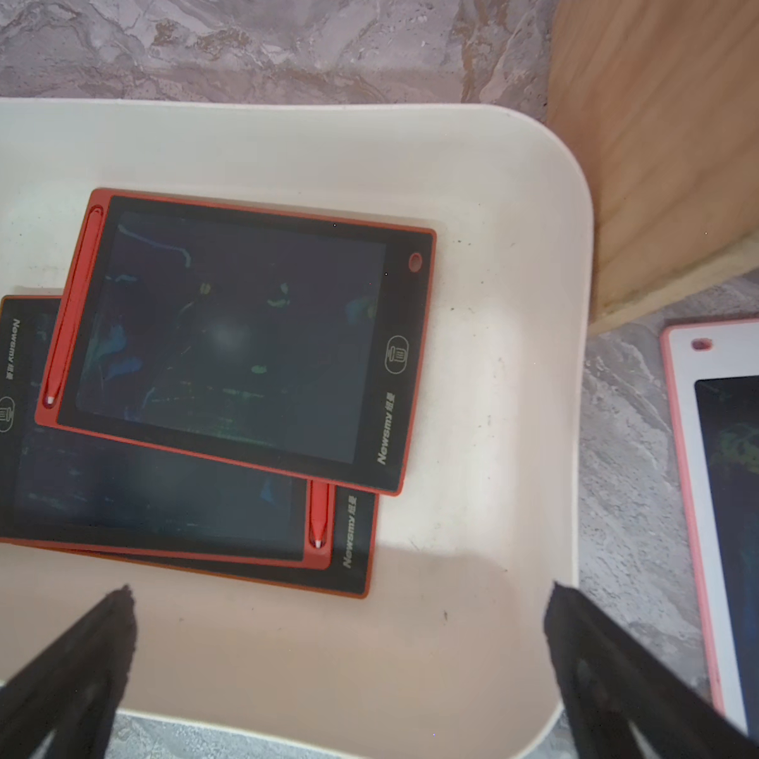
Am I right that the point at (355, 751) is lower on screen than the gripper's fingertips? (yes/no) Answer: yes
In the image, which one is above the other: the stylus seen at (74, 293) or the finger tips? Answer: the stylus seen at (74, 293)
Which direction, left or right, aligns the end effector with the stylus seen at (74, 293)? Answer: left
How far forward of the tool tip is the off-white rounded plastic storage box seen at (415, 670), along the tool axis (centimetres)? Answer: 7.4 cm
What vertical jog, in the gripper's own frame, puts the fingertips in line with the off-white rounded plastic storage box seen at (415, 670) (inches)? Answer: 5.7 in down
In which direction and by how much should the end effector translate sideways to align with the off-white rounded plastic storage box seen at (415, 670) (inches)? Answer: 1.6 in right
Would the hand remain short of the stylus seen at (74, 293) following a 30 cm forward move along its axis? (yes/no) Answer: no
